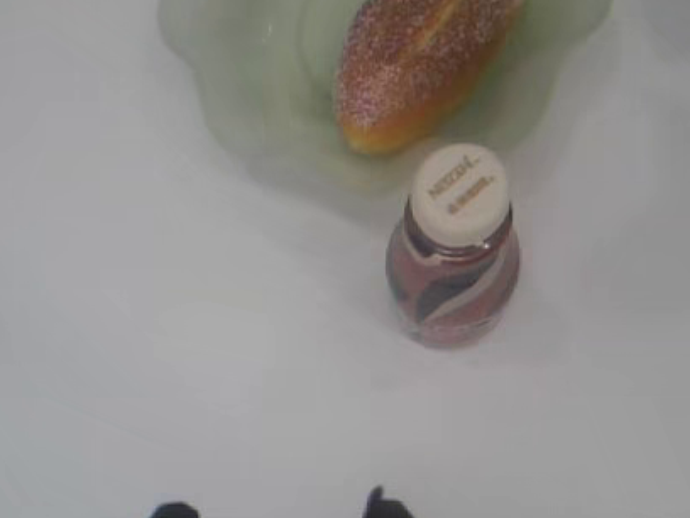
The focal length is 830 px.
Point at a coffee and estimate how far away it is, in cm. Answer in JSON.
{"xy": [454, 253], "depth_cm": 28.9}
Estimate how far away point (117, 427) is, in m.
0.454
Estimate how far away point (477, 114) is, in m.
0.421
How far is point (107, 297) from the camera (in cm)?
46.7
